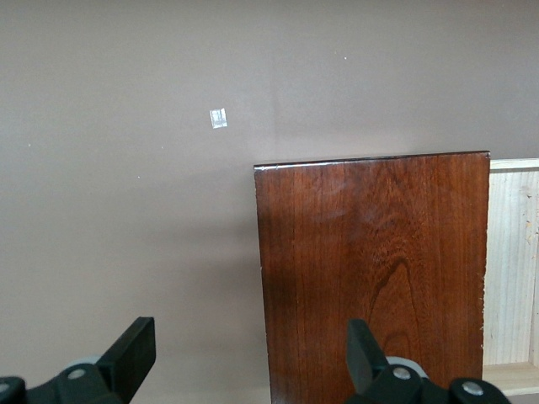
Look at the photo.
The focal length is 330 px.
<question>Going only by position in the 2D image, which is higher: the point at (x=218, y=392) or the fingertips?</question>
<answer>In the 2D image, the fingertips appear higher than the point at (x=218, y=392).</answer>
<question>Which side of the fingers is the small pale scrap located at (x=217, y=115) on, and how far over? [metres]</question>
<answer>Roughly 0.080 m to the left.</answer>
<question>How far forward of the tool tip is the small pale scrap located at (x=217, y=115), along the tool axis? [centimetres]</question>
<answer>38.9 cm from the fingertips.</answer>
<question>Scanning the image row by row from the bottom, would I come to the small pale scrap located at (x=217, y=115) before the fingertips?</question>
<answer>No.</answer>
